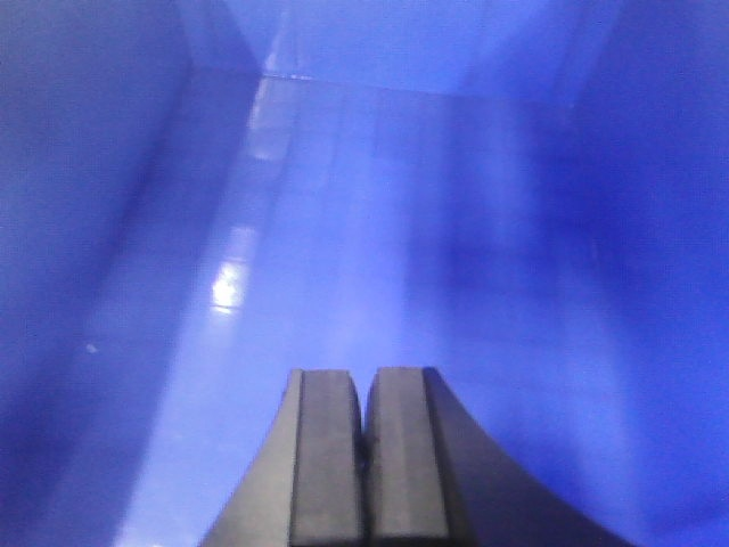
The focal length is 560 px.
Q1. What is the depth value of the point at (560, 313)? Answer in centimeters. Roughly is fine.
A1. ~34 cm

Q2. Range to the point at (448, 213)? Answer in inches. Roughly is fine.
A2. ~15 in

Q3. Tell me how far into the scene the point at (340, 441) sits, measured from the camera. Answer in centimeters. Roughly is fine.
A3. ~9 cm

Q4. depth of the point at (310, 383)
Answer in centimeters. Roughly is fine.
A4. ~10 cm

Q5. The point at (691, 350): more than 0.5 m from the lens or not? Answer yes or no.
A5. no

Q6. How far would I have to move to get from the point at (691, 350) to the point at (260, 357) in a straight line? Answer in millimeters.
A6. ~216 mm

